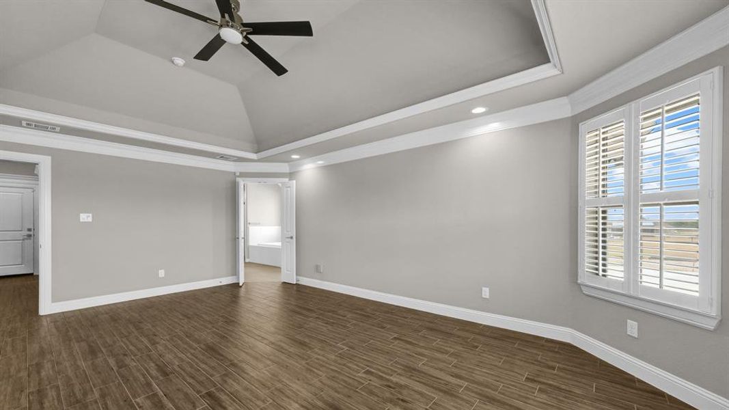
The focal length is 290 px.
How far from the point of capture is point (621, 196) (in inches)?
100

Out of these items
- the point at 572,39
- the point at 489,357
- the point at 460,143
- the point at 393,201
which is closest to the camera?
the point at 572,39

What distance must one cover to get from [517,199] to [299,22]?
9.68 feet

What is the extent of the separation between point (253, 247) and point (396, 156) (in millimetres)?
6338

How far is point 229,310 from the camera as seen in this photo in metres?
4.29

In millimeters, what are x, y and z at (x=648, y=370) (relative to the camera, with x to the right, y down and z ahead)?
(2298, 1337, 2324)

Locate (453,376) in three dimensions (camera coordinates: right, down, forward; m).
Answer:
(0.76, 1.48, 2.47)

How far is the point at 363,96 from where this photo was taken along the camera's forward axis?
12.3 feet

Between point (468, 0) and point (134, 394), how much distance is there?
4203 millimetres

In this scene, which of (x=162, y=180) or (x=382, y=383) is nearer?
(x=382, y=383)

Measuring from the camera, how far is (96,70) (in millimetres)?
3494

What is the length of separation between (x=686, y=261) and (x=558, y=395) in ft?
4.41

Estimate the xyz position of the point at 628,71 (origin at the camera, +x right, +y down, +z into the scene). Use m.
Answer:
(2.23, -1.13, 2.42)

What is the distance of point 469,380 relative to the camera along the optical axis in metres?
2.41

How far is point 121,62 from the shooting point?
3.51 metres

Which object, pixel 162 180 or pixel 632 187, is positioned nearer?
pixel 632 187

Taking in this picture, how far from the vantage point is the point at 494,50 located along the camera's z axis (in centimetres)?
272

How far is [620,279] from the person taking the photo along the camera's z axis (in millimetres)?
2541

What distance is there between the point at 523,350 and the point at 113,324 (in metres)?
4.93

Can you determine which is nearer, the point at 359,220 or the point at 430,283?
the point at 430,283

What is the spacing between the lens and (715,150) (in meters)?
1.91

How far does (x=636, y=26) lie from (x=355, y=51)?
2.40 meters

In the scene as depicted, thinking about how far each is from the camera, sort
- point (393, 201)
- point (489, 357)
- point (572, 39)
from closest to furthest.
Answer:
point (572, 39), point (489, 357), point (393, 201)
